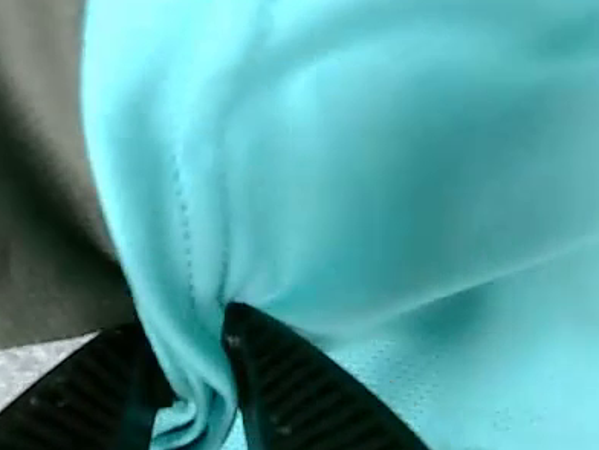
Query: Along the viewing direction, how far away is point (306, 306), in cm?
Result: Somewhere near 11.9 cm.
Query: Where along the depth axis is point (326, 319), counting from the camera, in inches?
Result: Somewhere near 4.7 in.
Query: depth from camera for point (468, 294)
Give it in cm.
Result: I'd say 12.1 cm.
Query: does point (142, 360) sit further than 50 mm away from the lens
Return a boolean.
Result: True
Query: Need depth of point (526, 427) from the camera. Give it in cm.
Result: Roughly 13.1 cm.
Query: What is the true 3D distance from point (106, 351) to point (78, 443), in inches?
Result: Straight line: 0.8 in.
